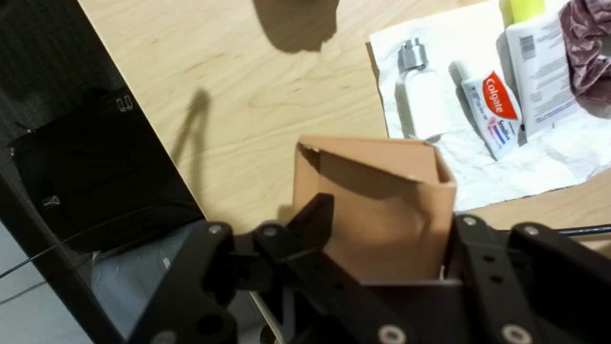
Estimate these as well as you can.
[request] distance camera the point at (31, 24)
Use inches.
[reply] about 37.5 inches
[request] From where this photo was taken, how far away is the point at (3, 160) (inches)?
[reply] about 40.0 inches
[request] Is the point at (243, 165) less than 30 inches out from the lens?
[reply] yes
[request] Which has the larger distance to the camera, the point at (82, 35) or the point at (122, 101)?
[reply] the point at (82, 35)
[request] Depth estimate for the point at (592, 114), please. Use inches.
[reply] about 12.3 inches
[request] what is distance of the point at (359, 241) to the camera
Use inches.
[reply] about 6.1 inches
